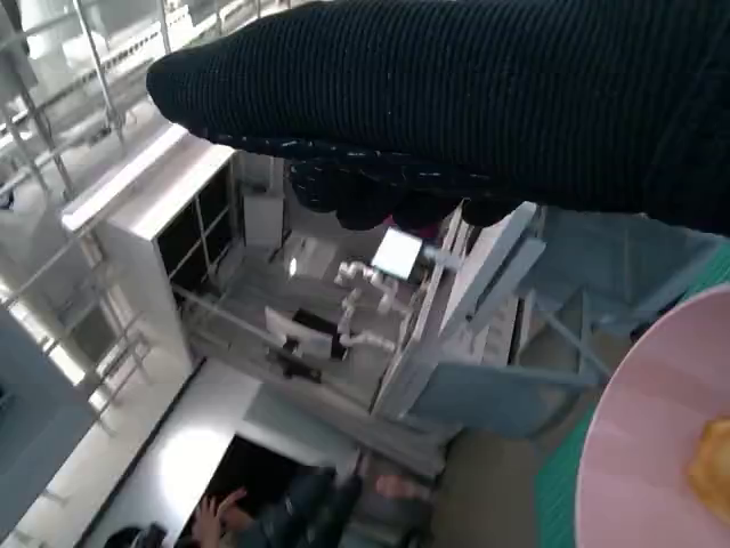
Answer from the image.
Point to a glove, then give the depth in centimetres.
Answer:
(455, 103), 7 cm
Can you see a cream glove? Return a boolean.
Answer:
false
